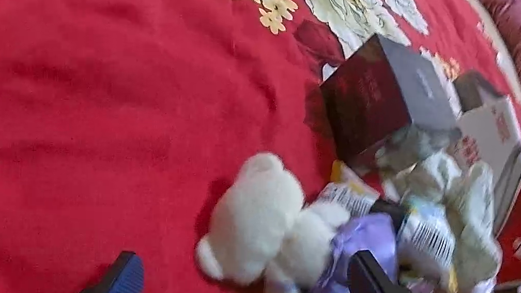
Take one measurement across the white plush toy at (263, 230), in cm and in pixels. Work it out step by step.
Physical span ~ 5.7 cm
Endpoints: (219, 200), (322, 271)
Apparent span = sqrt((322 - 219)**2 + (271 - 200)**2) = 125 px
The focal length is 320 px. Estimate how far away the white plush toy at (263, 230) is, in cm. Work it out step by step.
Distance = focal length * physical span / apparent span = 320 * 5.7 / 125 = 14.6 cm
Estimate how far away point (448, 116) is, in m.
0.20
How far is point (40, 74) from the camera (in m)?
0.13
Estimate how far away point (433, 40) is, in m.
0.37
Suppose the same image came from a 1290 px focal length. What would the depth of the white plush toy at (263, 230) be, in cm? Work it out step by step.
Distance = focal length * physical span / apparent span = 1290 * 5.7 / 125 = 58.8 cm
